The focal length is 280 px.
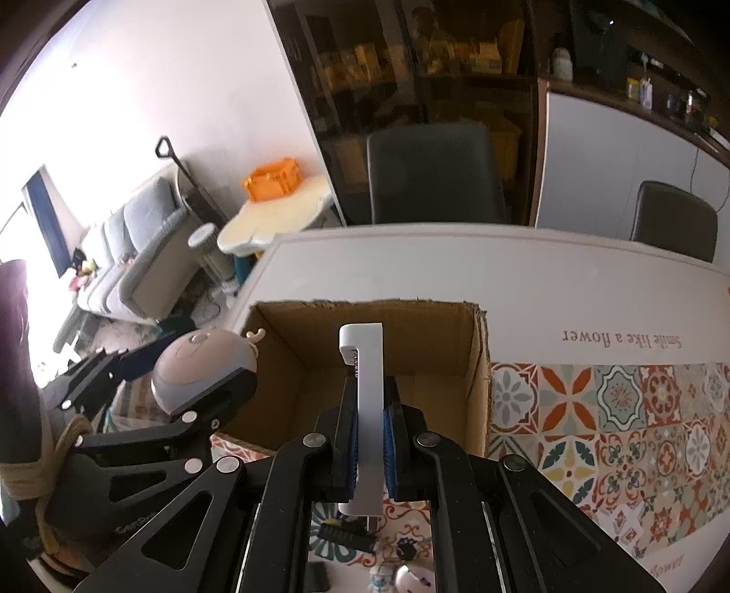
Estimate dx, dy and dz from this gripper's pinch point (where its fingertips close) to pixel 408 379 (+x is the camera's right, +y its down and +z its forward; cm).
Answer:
(4.8, 4.5, 21.5)

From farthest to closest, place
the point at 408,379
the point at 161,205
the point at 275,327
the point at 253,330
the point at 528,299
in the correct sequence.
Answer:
the point at 161,205, the point at 528,299, the point at 408,379, the point at 275,327, the point at 253,330

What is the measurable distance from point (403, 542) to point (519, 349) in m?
0.293

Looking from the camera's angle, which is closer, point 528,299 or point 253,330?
point 253,330

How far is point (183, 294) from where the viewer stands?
1.855m

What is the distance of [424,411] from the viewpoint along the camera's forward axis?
31.5 cm

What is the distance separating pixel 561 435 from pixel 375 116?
1152mm

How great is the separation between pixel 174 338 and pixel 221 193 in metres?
1.973

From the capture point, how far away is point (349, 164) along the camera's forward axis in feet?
3.660

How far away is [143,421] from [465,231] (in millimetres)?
745

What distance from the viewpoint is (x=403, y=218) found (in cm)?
82.7

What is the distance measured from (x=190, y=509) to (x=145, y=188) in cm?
247.3

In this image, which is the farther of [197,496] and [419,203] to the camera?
[419,203]

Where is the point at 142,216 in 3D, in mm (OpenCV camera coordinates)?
(-1797, -771, 1588)

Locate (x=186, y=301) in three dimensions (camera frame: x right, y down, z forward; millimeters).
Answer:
(-1416, -97, 1846)

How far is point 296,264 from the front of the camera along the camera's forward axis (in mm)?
573

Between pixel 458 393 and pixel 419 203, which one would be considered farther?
pixel 419 203

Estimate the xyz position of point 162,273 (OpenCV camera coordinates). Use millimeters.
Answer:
(-1379, -269, 1493)

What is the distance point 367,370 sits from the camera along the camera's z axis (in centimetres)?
10.3

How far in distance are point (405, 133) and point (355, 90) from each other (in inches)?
15.42

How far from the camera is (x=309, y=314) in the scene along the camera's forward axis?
0.919 ft

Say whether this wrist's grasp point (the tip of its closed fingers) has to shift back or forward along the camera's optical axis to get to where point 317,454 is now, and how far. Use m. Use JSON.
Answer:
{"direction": "back", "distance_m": 0.059}

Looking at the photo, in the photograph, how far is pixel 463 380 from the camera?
32.6 cm

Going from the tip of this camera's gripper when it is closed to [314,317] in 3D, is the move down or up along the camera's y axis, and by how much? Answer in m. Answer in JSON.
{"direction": "up", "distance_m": 0.033}

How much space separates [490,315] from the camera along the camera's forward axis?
395 millimetres

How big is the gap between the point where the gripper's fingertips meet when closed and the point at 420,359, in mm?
191

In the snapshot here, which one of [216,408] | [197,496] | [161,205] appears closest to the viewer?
[197,496]
